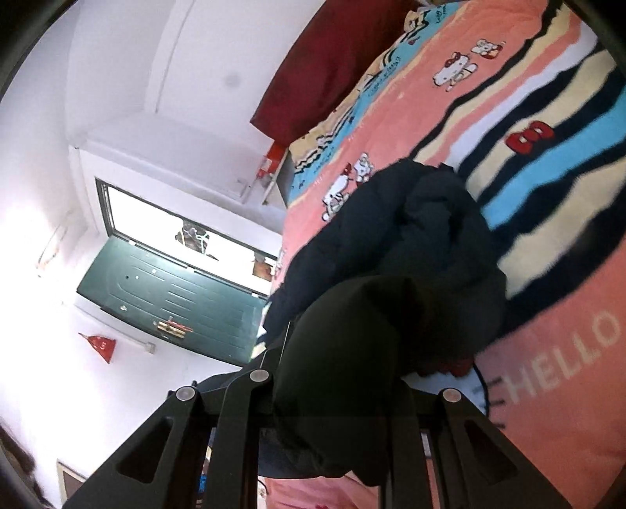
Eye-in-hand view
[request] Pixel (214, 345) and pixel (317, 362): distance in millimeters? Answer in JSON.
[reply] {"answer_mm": 2281}
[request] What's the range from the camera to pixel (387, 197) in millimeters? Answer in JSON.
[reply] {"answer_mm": 316}
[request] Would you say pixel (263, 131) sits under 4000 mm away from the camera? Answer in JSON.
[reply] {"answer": true}
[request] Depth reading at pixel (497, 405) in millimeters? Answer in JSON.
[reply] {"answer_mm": 124}
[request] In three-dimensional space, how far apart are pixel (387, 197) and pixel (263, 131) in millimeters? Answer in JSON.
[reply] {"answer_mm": 1703}
